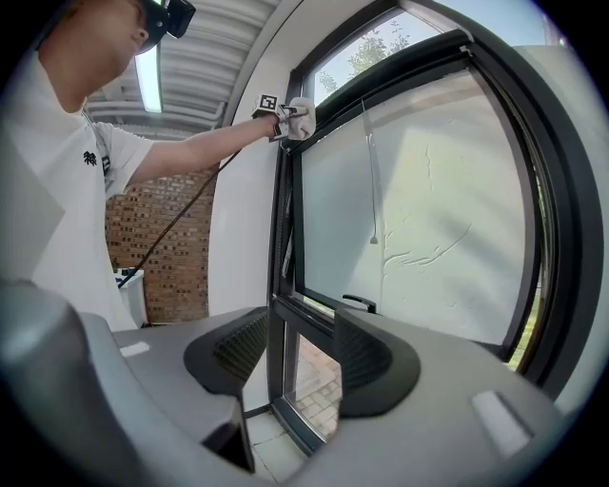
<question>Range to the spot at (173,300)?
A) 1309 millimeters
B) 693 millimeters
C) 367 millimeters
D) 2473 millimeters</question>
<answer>A</answer>
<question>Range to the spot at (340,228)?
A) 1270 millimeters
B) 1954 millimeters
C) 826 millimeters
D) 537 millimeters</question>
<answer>D</answer>
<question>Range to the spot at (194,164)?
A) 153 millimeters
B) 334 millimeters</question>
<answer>B</answer>
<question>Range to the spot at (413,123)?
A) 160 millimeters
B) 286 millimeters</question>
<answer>B</answer>
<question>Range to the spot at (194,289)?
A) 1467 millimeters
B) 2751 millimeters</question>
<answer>A</answer>
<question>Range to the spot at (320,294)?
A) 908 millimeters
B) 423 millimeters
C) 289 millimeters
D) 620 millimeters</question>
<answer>D</answer>
